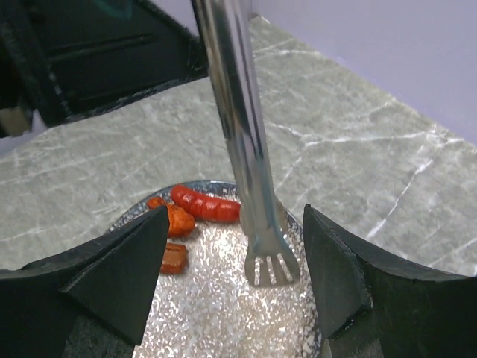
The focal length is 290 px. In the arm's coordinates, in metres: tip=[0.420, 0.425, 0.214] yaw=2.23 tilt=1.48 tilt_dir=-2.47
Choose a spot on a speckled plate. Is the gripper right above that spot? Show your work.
Speckled plate: at (207, 313)
Where the gripper would land: (264, 297)
Error right in the image ≈ -0.059 m
Error up in the image ≈ -0.015 m
Image right, in the arm's axes = (cos(yaw), sin(yaw)) = (cos(2.23), sin(2.23)) = (-0.612, 0.790)
Image up, in the arm's axes = (-sin(yaw), cos(yaw)) = (-0.790, -0.612)
Move = error right · image right + error up · image up = -0.059 · (-0.612, 0.790) + (-0.015) · (-0.790, -0.612) = (0.048, -0.037) m
Target = tip + move = (0.420, 0.425) + (0.048, -0.037) = (0.468, 0.388) m
Distance to move = √(0.048² + (-0.037)²) = 0.061 m
Lined up (within 0.02 m)? 0.061 ≥ 0.02, so no
